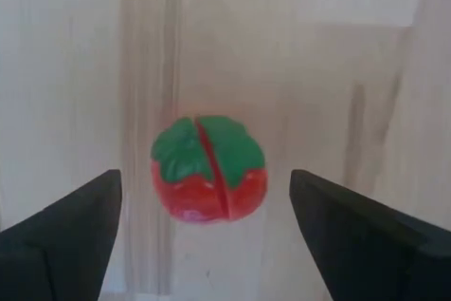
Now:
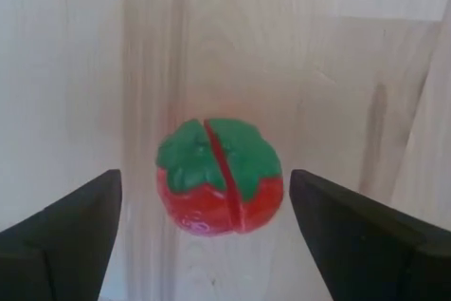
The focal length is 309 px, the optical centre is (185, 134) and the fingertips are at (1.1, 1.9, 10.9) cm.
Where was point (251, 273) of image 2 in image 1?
[243, 263]
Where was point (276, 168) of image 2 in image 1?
[260, 161]
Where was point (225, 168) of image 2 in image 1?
[213, 160]
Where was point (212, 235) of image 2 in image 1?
[203, 222]
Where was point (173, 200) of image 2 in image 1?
[166, 190]
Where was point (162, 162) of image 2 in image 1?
[156, 155]
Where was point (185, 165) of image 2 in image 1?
[177, 157]
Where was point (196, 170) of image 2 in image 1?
[187, 161]
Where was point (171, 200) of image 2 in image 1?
[164, 190]
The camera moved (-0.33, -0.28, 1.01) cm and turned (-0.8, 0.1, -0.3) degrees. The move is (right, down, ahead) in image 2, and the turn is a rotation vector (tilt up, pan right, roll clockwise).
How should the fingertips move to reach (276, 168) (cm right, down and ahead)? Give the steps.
Same point in image 1: (260, 161)
Lens distortion: small
With the camera's turn undone = (260, 161) rotated by (0.8, -0.1, 0.3) degrees = (259, 157)
Shift in x = 259 - 276 = -17 px
Pixels from centre = 259 - 185 = 74 px
Depth = (focal length * move right - pixels from centre * move ahead) / shift = (309 * (-0.33) - 74 * 1.01) / (-17) = (-101.97 - 74.74) / (-17) = -176.71 / (-17) = 10.4 cm
Right of the camera = (x - centre x) * depth / focal length = (276 - 185) * 10.4 / 309 = 3.1 cm
Down from the camera = (y - centre y) * depth / focal length = (168 - 134) * 10.4 / 309 = 1.1 cm
From the fingertips = (right, down, depth) - fingertips = (3.1, 1.1, 10.4) - (1.1, 1.9, 10.9) = (2.0, -0.8, -0.5) cm
Between the fingers? yes
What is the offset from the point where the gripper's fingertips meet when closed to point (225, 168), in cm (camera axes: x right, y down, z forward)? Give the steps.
Same point in image 1: (213, 160)
Lens distortion: small
With the camera's turn undone = (213, 160) rotated by (0.8, -0.1, 0.3) degrees = (212, 156)
Shift in x = 212 - 225 = -13 px
Pixels from centre = 212 - 185 = 27 px
Depth = (focal length * move right - pixels from centre * move ahead) / shift = (309 * (-0.33) - 27 * 1.01) / (-13) = (-101.97 - 27.27) / (-13) = -129.24 / (-13) = 9.9 cm
Right of the camera = (x - centre x) * depth / focal length = (225 - 185) * 9.9 / 309 = 1.3 cm
Down from the camera = (y - centre y) * depth / focal length = (168 - 134) * 9.9 / 309 = 1.1 cm
From the fingertips = (right, down, depth) - fingertips = (1.3, 1.1, 9.9) - (1.1, 1.9, 10.9) = (0.2, -0.8, -1.0) cm
Between the fingers? maybe
